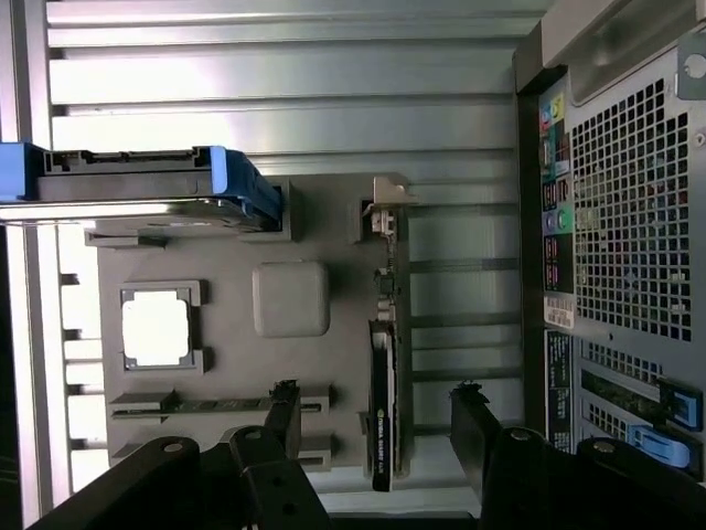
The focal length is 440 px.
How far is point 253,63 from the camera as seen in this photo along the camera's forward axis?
30.5 cm

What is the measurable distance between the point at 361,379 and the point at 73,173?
21.8cm

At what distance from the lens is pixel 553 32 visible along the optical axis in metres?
0.242

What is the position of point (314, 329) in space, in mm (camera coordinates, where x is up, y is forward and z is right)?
(-23, 167, -14)

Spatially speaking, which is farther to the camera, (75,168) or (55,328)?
(55,328)

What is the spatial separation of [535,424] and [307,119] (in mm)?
266

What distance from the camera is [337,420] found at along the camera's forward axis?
1.006ft

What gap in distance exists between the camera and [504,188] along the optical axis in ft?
1.009

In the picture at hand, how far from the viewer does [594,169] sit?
0.236 metres

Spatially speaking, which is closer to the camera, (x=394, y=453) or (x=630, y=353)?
(x=630, y=353)

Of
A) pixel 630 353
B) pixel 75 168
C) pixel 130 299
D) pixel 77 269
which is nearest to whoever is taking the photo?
pixel 75 168

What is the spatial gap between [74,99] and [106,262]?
0.119 meters

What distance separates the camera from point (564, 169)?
0.263 m

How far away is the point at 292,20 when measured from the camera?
304mm

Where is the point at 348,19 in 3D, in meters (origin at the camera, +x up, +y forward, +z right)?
(0.177, 0.304, -0.003)

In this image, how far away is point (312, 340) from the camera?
1.000 feet

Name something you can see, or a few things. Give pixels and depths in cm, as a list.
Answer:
- hard drive [143,183]: 15.3 cm
- tray [221,343]: 30.2 cm
- gpu [383,409]: 23.2 cm

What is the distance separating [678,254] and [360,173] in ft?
0.624
